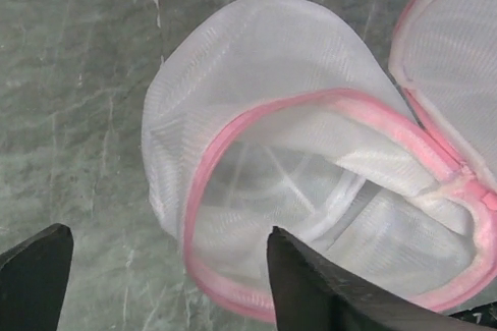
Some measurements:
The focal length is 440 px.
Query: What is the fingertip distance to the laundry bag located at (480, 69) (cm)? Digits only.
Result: 14.7
